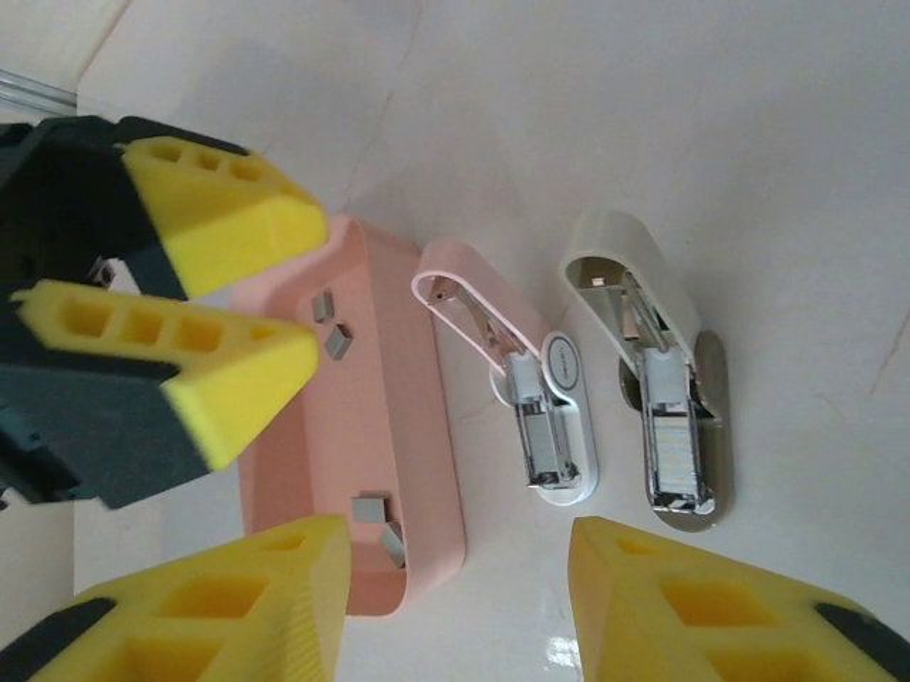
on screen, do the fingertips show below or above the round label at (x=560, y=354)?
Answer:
In the camera image, the fingertips are below the round label at (x=560, y=354).
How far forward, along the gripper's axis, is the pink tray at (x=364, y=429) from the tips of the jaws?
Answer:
Roughly 18.3 centimetres ahead of the tips.
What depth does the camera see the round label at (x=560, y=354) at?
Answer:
The camera is 21.1 centimetres from the round label at (x=560, y=354).
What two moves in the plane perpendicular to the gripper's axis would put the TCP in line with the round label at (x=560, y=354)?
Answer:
The sideways and vertical offset from the gripper's axis to the round label at (x=560, y=354) is 3.8 centimetres to the right and 2.7 centimetres down.
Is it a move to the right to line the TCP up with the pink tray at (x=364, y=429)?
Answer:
no
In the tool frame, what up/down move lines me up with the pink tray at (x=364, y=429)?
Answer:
The up/down offset of the pink tray at (x=364, y=429) from the tool axis, in gripper coordinates, is 10.9 centimetres down.
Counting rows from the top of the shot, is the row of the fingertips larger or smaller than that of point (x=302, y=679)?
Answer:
The row number is smaller for the fingertips.
